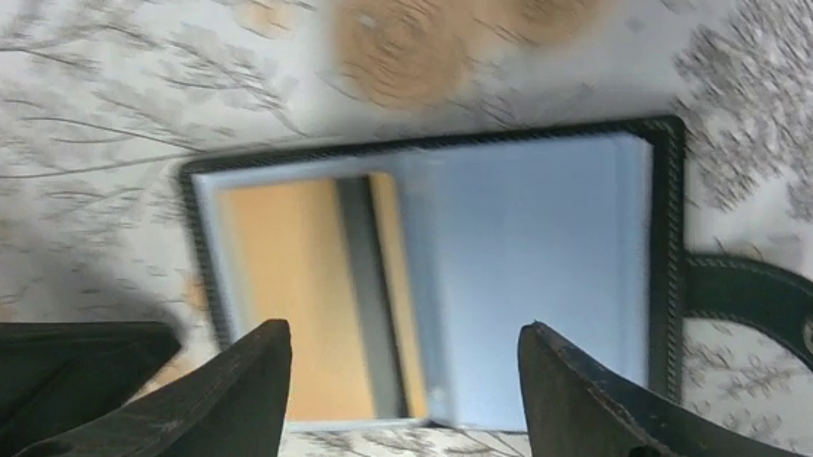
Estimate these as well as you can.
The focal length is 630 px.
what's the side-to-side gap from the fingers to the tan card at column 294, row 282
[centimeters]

I'd say 4 centimeters left.

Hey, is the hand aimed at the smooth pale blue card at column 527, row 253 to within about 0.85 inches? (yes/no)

No.

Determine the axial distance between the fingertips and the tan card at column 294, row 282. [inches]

About 2 inches, forward only.

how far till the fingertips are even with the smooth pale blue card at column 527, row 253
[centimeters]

4 centimeters in the pointing direction.

